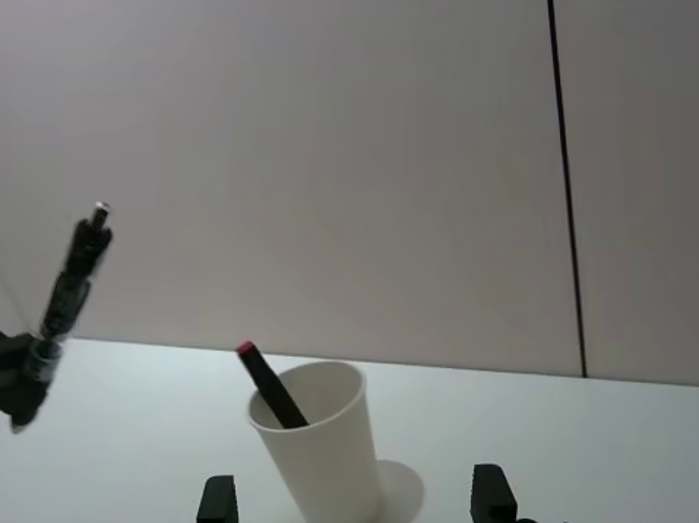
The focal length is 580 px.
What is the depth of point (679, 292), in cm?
45.7
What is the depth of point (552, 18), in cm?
40.8
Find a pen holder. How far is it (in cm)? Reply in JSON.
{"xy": [318, 457], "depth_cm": 39.0}
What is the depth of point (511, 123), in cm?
45.7
